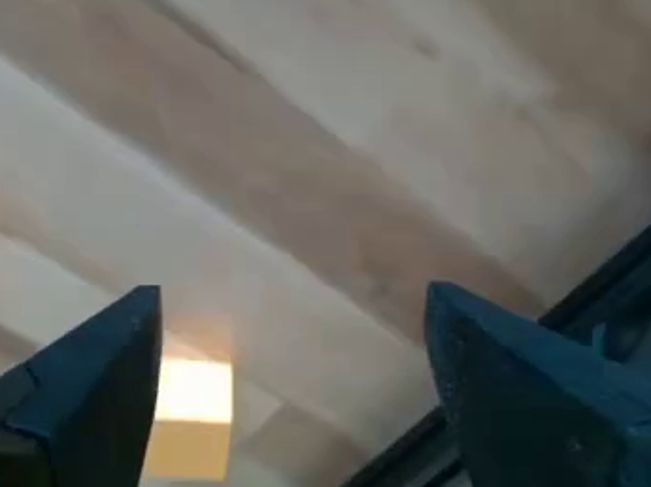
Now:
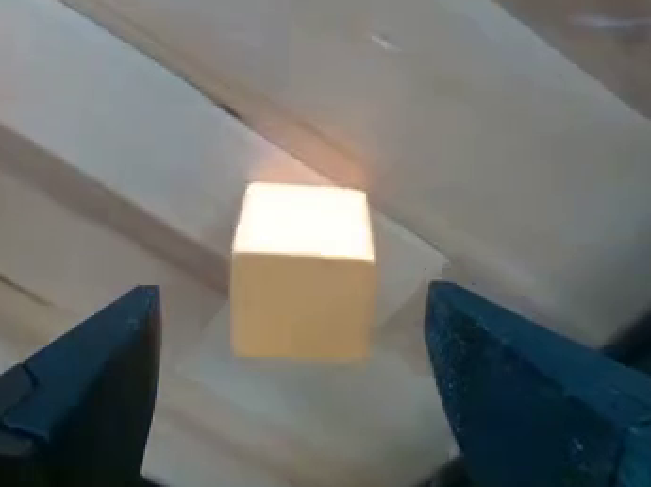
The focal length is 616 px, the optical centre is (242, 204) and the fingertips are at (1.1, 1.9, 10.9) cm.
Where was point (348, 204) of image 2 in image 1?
[220, 373]
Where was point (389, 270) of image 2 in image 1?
[245, 413]
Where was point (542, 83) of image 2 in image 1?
[333, 309]
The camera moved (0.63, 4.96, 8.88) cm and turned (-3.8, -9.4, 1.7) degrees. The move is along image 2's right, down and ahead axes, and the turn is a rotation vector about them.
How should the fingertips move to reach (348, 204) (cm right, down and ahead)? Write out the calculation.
Match in image 1: (220, 373)
Lens distortion: small
Corrected for the turn = (220, 373) rotated by (3.8, 9.4, -1.7) degrees = (325, 330)
Disparity in y = 330 - 204 = 126 px
Pixels from centre = 330 - 204 = 126 px
Depth = (focal length × move down - pixels from centre × move ahead) / disparity = (616 × 4.96 - 126 × 8.88) / 126 = (3055.36 - 1118.88) / 126 = 1936.48 / 126 = 15.4 cm
Right of the camera = (x - centre x) × depth / focal length = (348 - 242) × 15.4 / 616 = 2.7 cm
Down from the camera = (y - centre y) × depth / focal length = (204 - 204) × 15.4 / 616 = 0.0 cm
Offset = (right, down, depth) - fingertips = (2.7, 0.0, 15.4) - (1.1, 1.9, 10.9) = (1.6, -1.9, 4.5) cm
Would the fingertips close on that exact spot? no
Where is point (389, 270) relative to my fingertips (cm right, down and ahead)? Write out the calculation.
Match in image 1: (245, 413)
Lens distortion: small
Corrected for the turn = (245, 413) rotated by (3.8, 9.4, -1.7) degrees = (352, 369)
Disparity in y = 369 - 270 = 99 px
Pixels from centre = 369 - 204 = 165 px
Depth = (focal length × move down - pixels from centre × move ahead) / disparity = (616 × 4.96 - 165 × 8.88) / 99 = (3055.36 - 1465.2) / 99 = 1590.16 / 99 = 16.1 cm
Right of the camera = (x - centre x) × depth / focal length = (389 - 242) × 16.1 / 616 = 3.8 cm
Down from the camera = (y - centre y) × depth / focal length = (270 - 204) × 16.1 / 616 = 1.7 cm
Offset = (right, down, depth) - fingertips = (3.8, 1.7, 16.1) - (1.1, 1.9, 10.9) = (2.7, -0.2, 5.2) cm
Would the fingertips close on that exact spot? no
